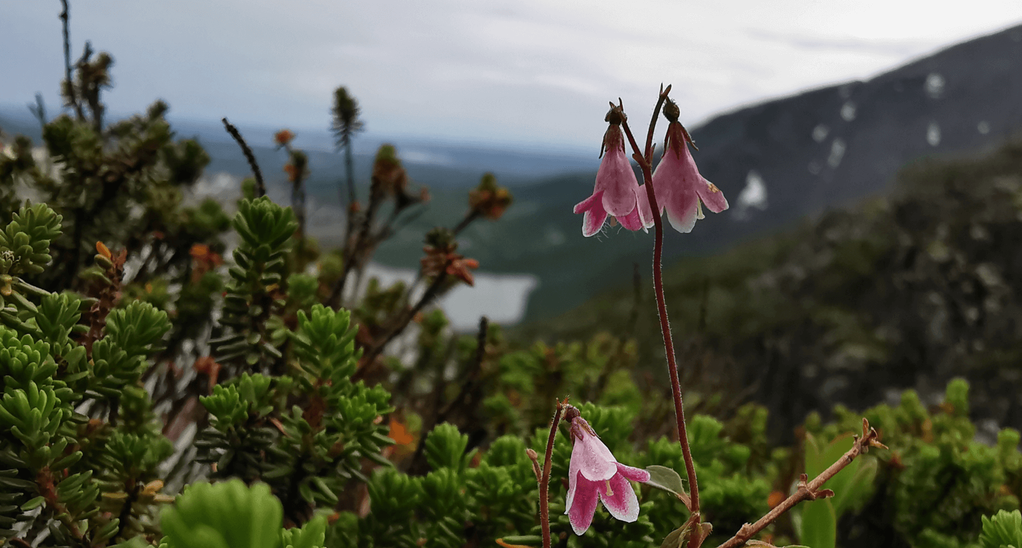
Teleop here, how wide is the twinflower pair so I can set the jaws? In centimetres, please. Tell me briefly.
That'd be about 1.8 centimetres.

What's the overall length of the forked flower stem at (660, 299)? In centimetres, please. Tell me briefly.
5.1 centimetres end to end.

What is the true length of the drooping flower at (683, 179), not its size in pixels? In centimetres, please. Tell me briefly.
I'd say 1.7 centimetres.

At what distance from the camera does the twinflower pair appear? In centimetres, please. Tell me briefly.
That's 9.0 centimetres.

